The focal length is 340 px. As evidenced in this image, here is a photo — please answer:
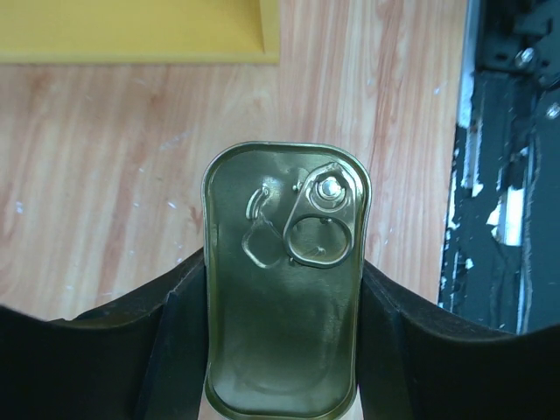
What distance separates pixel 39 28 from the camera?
28.9cm

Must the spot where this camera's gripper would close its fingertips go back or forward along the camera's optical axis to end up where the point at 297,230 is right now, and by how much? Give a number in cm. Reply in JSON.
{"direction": "back", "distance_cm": 3.8}

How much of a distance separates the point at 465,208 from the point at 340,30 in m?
0.189

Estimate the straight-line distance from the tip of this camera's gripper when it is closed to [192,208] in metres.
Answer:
0.154

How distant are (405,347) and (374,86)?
267 mm

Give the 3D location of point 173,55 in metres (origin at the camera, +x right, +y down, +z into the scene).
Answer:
(-0.095, -0.134, 0.287)

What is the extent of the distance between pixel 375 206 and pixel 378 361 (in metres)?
0.200

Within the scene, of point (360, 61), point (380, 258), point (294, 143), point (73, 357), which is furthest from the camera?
point (360, 61)

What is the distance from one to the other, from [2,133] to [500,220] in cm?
42.7

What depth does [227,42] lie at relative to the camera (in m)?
0.286

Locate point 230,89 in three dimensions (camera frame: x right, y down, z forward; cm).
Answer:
(-4.7, -10.7, 29.5)

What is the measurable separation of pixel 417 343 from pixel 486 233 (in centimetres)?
25.4

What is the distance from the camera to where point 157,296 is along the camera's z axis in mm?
89

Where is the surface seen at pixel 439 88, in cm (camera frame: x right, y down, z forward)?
(13.4, -10.8, 29.5)

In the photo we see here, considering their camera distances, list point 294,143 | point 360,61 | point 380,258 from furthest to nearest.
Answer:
point 360,61, point 380,258, point 294,143

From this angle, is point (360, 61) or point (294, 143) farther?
point (360, 61)

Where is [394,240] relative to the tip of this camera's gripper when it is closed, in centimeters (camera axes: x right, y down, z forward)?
(8.9, 0.4, 12.9)

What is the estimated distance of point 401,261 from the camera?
276 millimetres

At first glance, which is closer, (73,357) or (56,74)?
(73,357)

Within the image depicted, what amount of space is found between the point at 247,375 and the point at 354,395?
0.038 metres

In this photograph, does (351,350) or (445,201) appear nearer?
(351,350)

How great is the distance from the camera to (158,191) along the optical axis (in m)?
0.283

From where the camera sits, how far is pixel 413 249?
0.277 m

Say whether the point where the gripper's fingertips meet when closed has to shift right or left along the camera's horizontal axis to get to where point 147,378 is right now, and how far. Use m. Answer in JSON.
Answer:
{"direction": "left", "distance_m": 0.027}

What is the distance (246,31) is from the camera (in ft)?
0.940

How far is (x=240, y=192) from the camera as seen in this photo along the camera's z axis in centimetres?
11.0

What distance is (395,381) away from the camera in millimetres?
78
